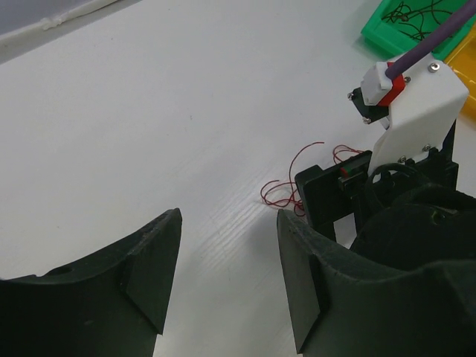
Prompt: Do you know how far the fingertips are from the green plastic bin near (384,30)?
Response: 423 mm.

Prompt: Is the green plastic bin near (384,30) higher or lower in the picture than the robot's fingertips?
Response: Higher.

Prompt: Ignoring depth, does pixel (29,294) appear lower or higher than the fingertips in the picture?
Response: Lower.

